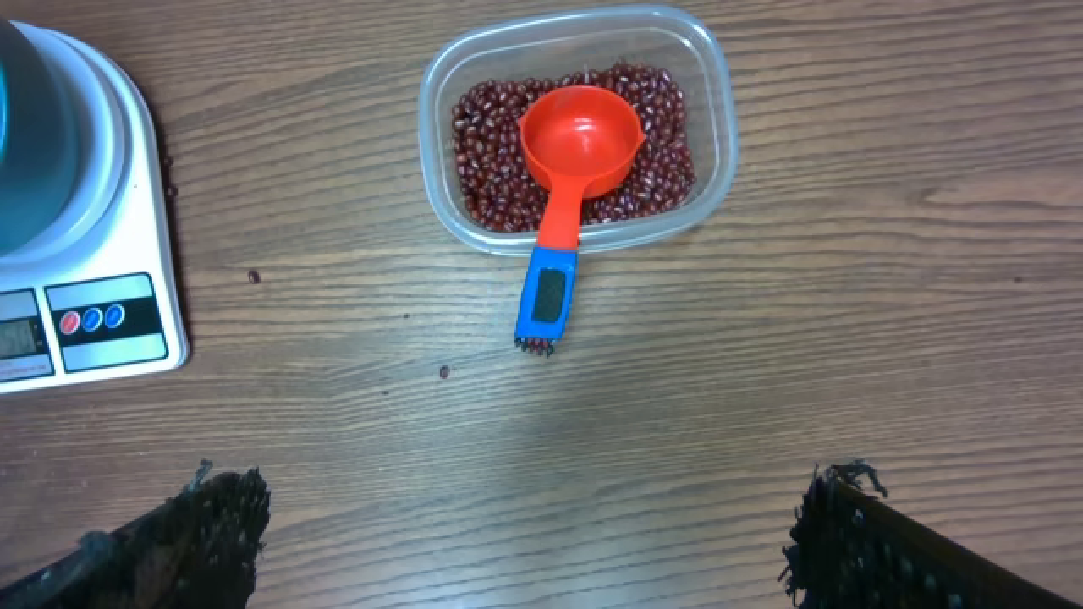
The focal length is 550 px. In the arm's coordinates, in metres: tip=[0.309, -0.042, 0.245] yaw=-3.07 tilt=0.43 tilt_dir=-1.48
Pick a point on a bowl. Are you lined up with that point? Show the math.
Bowl: at (550, 44)
Going straight down, the gripper lands at: (542, 357)
Error right in the image ≈ 0.003 m
Error up in the image ≈ 0.171 m
Image right, in the arm's axes = (cos(yaw), sin(yaw)) = (cos(-3.07), sin(-3.07)) = (-0.997, -0.072)
Image up, in the arm's axes = (-sin(yaw), cos(yaw)) = (0.072, -0.997)
Move = error right × image right + error up × image up = 0.003 × (-0.997, -0.072) + 0.171 × (0.072, -0.997) = (0.009, -0.171) m
Goal = tip + move = (0.309, -0.042) + (0.009, -0.171) = (0.318, -0.213) m
Distance to move = √(0.009² + (-0.171)²) = 0.171 m
Lined up (within 0.02 m)? 0.171 ≥ 0.02, so no
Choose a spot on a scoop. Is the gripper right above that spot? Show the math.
Scoop: at (581, 134)
Going straight down, the gripper lands at: (542, 357)
Error right in the image ≈ 0.021 m
Error up in the image ≈ 0.132 m
Image right, in the arm's axes = (cos(yaw), sin(yaw)) = (cos(-3.07), sin(-3.07)) = (-0.997, -0.072)
Image up, in the arm's axes = (-sin(yaw), cos(yaw)) = (0.072, -0.997)
Move = error right × image right + error up × image up = 0.021 × (-0.997, -0.072) + 0.132 × (0.072, -0.997) = (-0.011, -0.133) m
Goal = tip + move = (0.309, -0.042) + (-0.011, -0.133) = (0.298, -0.175) m
Distance to move = √((-0.011)² + (-0.133)²) = 0.133 m
Lined up (within 0.02 m)? 0.133 ≥ 0.02, so no
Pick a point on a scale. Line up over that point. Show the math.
Scale: at (92, 329)
Going straight down, the gripper lands at: (542, 357)
Error right in the image ≈ -0.281 m
Error up in the image ≈ 0.016 m
Image right, in the arm's axes = (cos(yaw), sin(yaw)) = (cos(-3.07), sin(-3.07)) = (-0.997, -0.072)
Image up, in the arm's axes = (-sin(yaw), cos(yaw)) = (0.072, -0.997)
Move = error right × image right + error up × image up = -0.281 × (-0.997, -0.072) + 0.016 × (0.072, -0.997) = (0.281, 0.004) m
Goal = tip + move = (0.309, -0.042) + (0.281, 0.004) = (0.590, -0.038) m
Distance to move = √(0.281² + 0.004²) = 0.281 m
Lined up before moving (within 0.02 m)? 0.281 ≥ 0.02, so no
